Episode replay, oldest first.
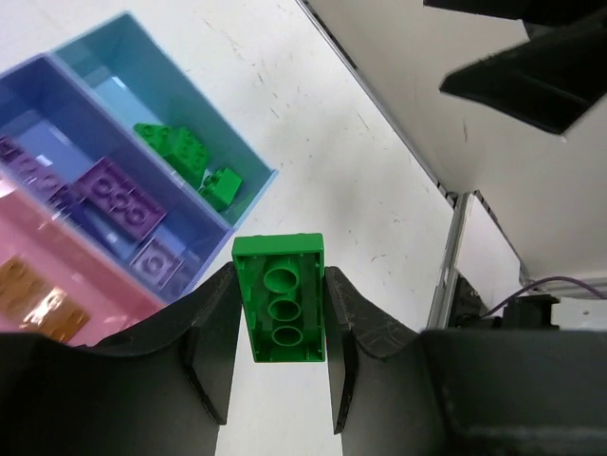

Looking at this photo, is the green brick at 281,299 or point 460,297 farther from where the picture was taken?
Point 460,297.
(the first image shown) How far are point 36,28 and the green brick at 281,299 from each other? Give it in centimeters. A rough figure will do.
32 cm.
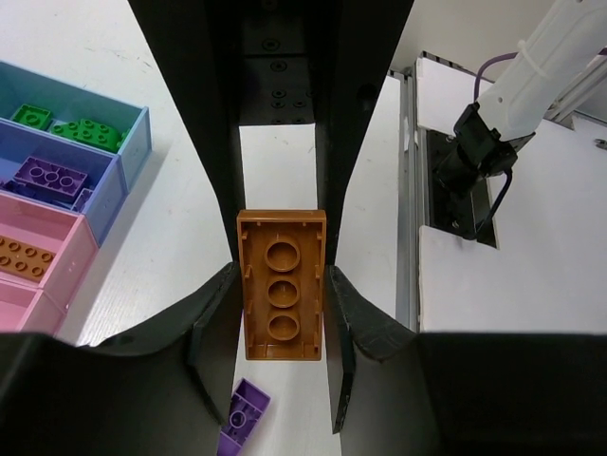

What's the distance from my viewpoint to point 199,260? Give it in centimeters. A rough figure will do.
43 cm.
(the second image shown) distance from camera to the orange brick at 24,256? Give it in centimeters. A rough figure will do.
37 cm.
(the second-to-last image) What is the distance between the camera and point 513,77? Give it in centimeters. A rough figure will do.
21 cm.
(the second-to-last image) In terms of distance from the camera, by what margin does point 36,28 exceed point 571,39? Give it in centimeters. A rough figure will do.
11 cm.
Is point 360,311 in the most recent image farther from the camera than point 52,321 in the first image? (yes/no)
No.
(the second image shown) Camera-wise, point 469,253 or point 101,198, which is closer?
Point 101,198.
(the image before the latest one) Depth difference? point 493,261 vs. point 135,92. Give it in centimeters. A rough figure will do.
41 cm.
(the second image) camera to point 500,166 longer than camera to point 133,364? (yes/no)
Yes.
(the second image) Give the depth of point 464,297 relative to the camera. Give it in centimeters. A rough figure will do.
50 cm.
